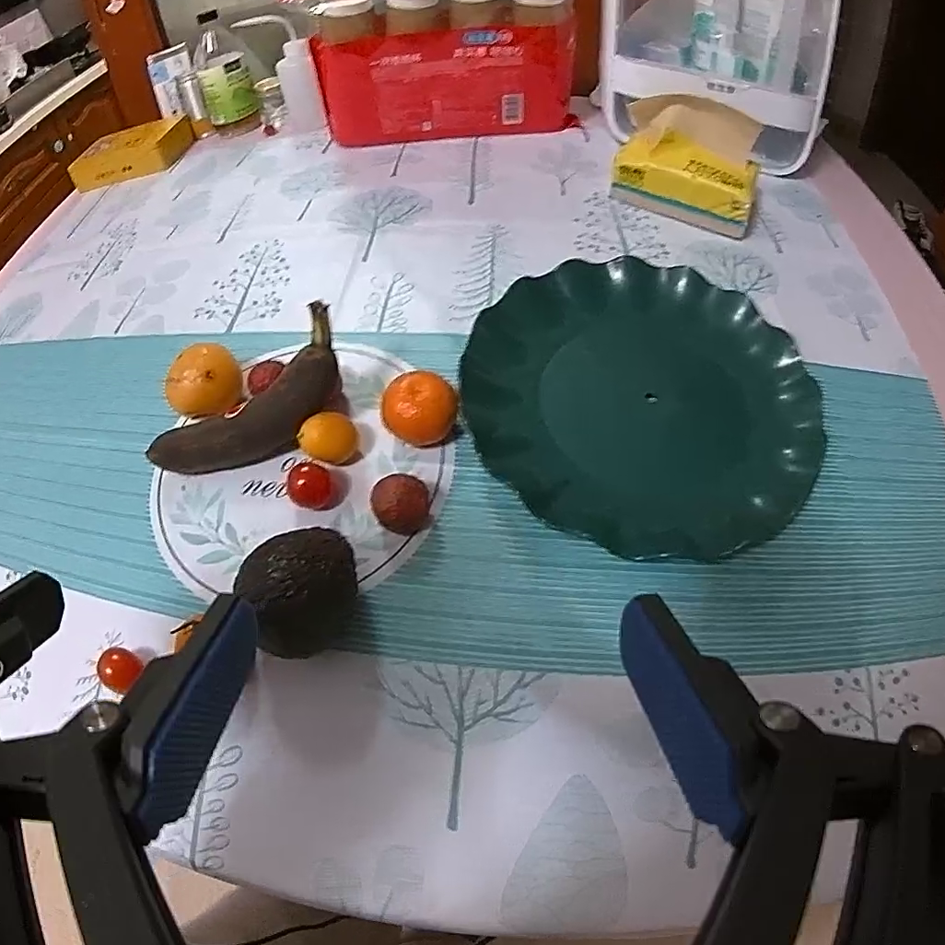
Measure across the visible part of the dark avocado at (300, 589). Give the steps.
Physical size ≈ 5.8 cm
Edges: (275, 536), (329, 647)
Size in the image = √((329 - 275)² + (647 - 536)²) = 123 px
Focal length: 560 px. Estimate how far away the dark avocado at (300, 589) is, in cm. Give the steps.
Distance from the camera = focal length × physical size / size in the image = 560 × 5.8 / 123 = 26.4 cm
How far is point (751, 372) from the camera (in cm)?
34.0
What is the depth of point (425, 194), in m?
0.51
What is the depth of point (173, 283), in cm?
47.5
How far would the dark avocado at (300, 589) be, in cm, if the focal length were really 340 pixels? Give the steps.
Distance from the camera = focal length × physical size / size in the image = 340 × 5.8 / 123 = 16.0 cm
